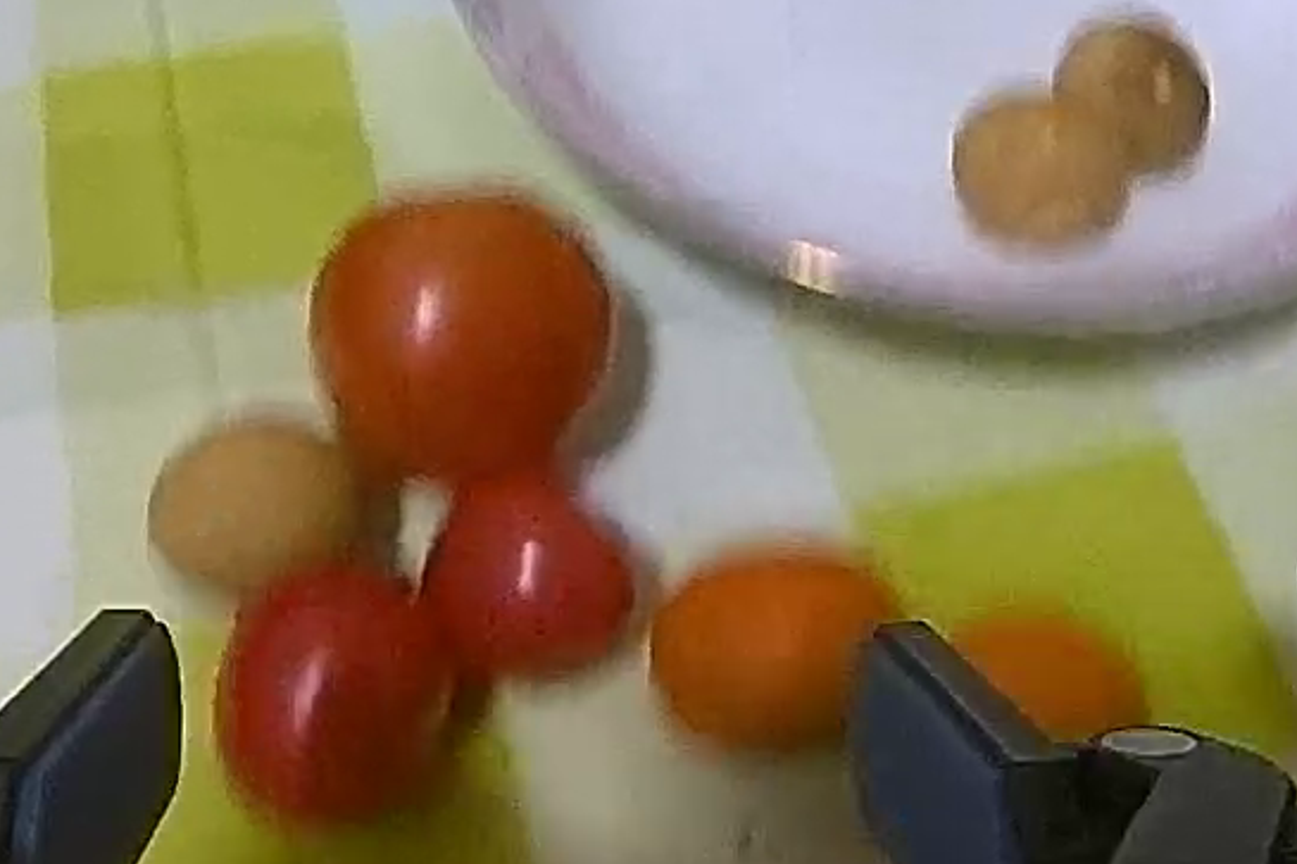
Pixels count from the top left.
After a 90-degree counterclockwise rotation of the image, is the tan fruit at (251, 508) positioned above or below the big red tomato at (460, 329)?

below

A bar sliding in from the right side of the image would reach which one last, the big red tomato at (460, 329) or the tan fruit at (251, 508)?

the tan fruit

